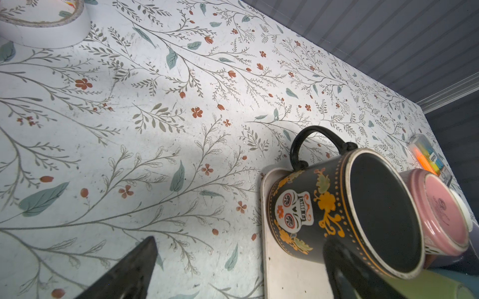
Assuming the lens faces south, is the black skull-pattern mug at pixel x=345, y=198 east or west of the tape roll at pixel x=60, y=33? west
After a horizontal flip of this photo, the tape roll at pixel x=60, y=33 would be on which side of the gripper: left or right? right
